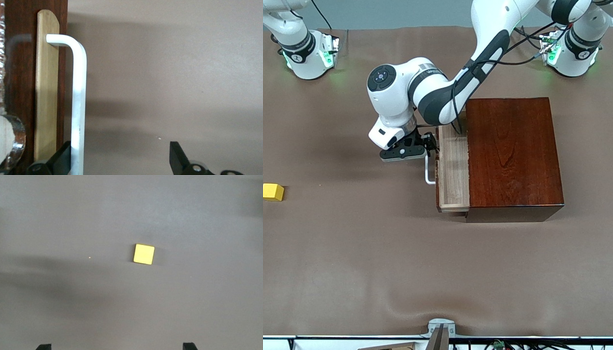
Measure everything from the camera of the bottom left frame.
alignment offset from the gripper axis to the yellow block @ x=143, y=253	right: 4.6 cm; up: 4.3 cm
